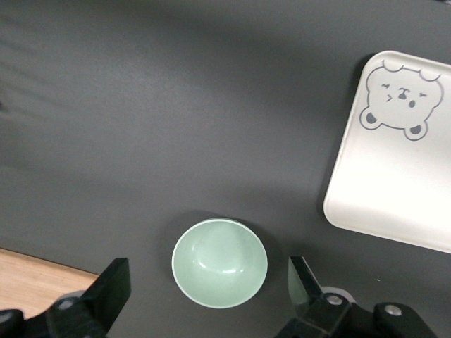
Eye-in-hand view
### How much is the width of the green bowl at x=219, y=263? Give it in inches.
5.3

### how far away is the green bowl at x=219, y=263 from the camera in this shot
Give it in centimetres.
42.5

